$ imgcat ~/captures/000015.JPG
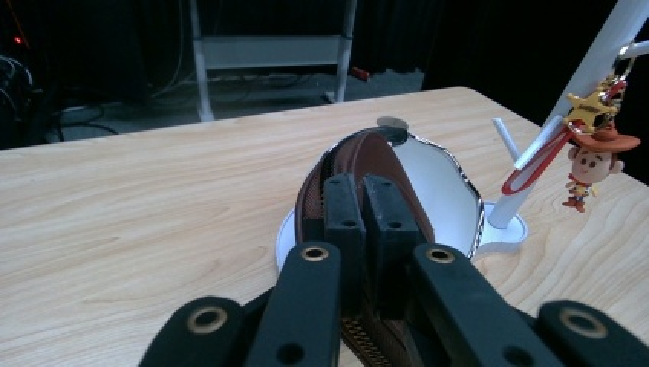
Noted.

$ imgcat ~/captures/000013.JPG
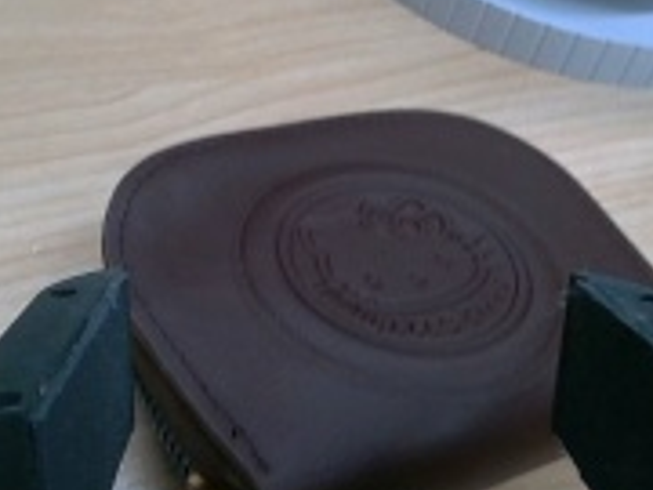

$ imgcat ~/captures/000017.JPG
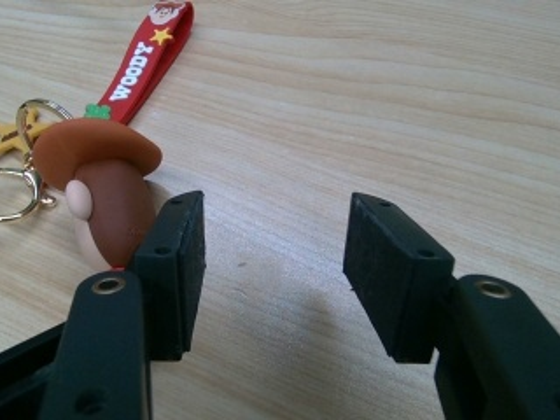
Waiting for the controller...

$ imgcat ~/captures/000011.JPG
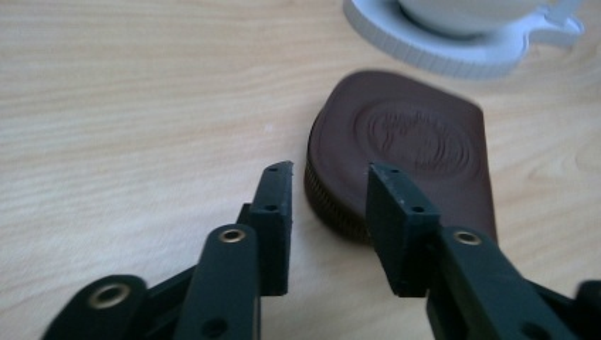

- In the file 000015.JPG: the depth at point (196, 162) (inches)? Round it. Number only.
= 15
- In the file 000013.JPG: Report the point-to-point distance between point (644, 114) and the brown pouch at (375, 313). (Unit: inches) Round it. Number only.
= 6
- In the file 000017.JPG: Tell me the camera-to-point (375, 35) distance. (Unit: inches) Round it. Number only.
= 8
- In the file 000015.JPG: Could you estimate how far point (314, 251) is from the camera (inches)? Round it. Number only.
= 3
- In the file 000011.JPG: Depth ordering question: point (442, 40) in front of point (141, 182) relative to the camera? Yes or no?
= No
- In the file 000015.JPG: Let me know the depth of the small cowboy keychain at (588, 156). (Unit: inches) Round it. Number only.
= 10
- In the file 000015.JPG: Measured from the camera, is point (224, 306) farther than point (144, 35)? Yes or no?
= No
